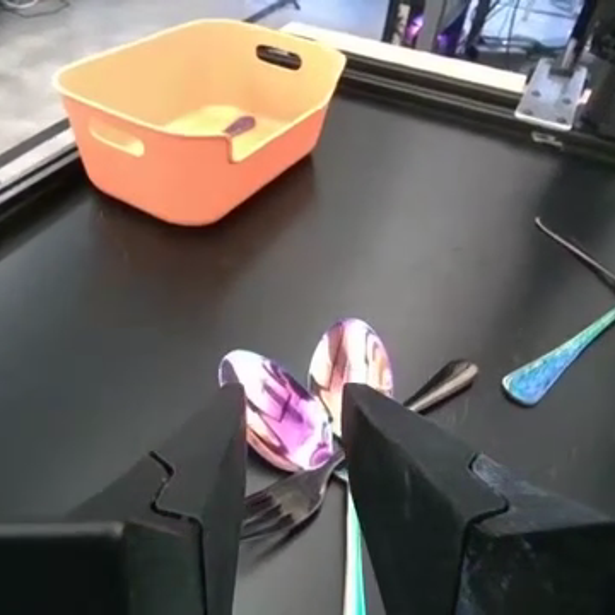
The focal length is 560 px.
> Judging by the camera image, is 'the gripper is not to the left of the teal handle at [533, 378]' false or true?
false
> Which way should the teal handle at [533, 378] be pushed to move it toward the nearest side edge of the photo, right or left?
right
